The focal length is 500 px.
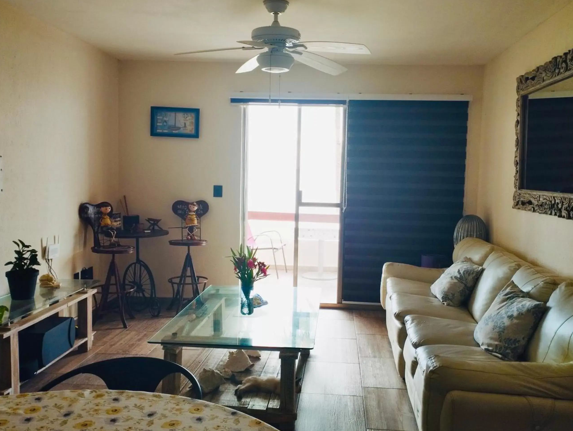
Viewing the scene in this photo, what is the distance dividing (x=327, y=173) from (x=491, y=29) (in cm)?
209

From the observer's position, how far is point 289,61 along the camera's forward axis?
309 cm

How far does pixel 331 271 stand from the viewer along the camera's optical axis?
264 inches

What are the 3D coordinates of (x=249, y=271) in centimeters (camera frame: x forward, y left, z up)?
(349, 26, -39)

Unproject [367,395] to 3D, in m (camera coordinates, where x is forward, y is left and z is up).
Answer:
(3.09, -0.50, -1.12)

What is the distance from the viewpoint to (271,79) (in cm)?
492

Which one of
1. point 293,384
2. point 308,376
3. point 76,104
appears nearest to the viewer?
point 293,384

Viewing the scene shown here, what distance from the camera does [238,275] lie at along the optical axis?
3542 mm

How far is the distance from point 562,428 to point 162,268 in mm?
4066

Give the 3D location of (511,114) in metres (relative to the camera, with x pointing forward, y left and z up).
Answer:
(3.94, -1.81, 0.81)

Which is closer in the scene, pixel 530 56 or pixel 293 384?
pixel 293 384

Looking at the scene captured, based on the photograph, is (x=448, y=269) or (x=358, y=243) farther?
(x=358, y=243)

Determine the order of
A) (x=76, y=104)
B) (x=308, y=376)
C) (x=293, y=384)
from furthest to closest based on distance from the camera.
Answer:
(x=76, y=104) > (x=308, y=376) > (x=293, y=384)

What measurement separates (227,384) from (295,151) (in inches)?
102

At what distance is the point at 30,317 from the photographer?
3.07m

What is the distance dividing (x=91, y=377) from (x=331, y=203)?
2709 mm

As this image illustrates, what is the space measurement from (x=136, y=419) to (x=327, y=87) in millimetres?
4045

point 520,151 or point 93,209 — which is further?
point 93,209

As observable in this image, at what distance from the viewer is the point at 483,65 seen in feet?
15.5

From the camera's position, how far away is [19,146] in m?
3.55

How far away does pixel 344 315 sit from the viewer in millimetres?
4834

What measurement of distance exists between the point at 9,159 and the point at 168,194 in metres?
1.81

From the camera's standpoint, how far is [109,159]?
16.4ft
